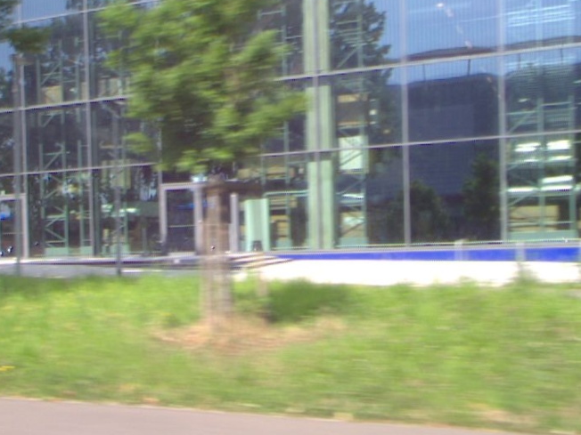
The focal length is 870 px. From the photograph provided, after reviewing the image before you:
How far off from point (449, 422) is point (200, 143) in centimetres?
481

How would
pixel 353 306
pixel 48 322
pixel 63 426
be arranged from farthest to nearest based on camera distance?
pixel 353 306
pixel 48 322
pixel 63 426

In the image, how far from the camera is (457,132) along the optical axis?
2599cm

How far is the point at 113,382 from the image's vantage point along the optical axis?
26.6 feet

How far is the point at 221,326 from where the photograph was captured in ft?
33.4

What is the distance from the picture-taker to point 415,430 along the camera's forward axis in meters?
6.68

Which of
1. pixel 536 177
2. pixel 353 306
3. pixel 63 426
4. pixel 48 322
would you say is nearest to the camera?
pixel 63 426

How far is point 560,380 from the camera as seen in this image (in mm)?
8044

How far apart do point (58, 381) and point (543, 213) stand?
19319mm

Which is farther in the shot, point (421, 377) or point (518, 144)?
point (518, 144)

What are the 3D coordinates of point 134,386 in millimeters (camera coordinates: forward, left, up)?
(7879, 1438, -1501)

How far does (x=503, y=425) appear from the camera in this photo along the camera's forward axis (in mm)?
6621

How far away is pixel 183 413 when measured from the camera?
7247 millimetres

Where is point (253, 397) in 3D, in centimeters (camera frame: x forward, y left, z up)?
(751, 33, -149)

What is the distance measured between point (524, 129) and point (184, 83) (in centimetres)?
1749

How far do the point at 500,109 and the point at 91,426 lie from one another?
20.7 metres

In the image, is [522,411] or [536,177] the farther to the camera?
[536,177]

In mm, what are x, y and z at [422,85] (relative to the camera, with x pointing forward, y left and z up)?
(26298, -3734, 3642)

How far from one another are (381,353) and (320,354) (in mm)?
651

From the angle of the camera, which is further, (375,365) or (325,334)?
(325,334)

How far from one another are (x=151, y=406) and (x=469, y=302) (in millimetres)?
5481

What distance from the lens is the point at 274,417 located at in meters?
7.02

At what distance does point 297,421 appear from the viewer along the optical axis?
22.8ft
